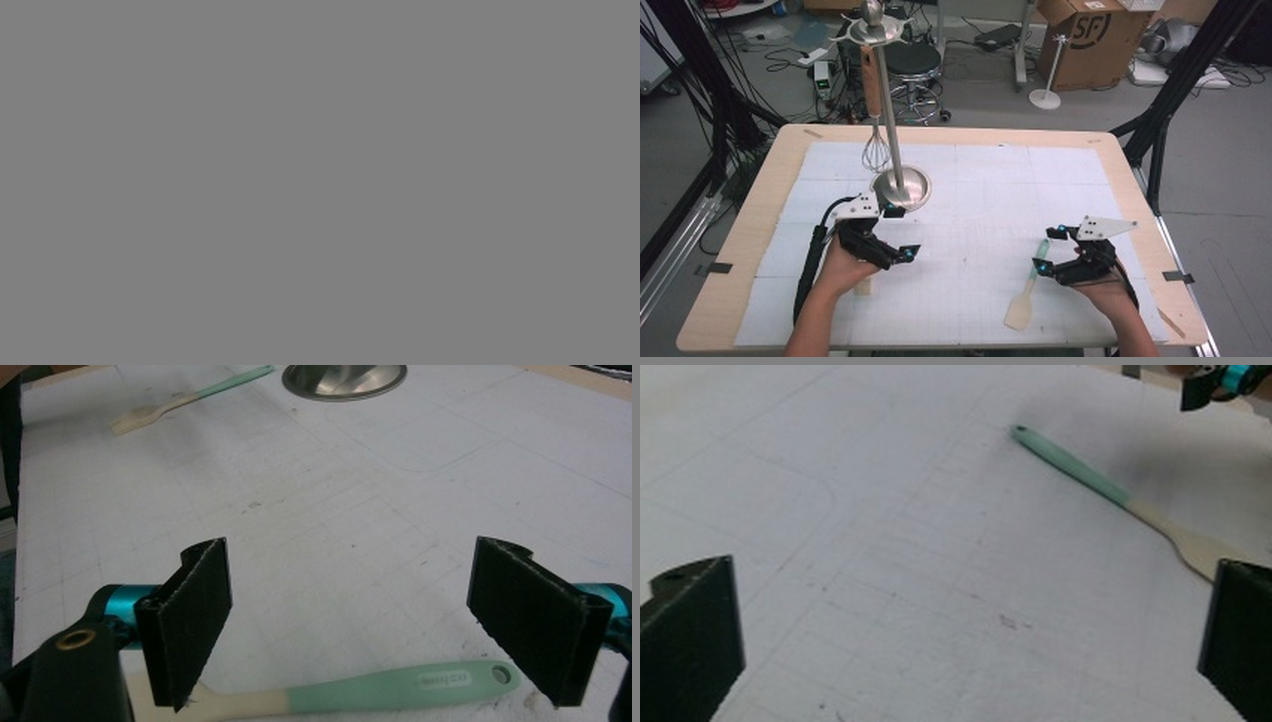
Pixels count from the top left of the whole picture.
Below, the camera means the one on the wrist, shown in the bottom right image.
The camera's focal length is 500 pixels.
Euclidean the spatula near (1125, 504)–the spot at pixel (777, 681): 24.3 cm
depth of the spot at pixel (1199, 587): 29.0 cm
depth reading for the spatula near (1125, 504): 33.5 cm
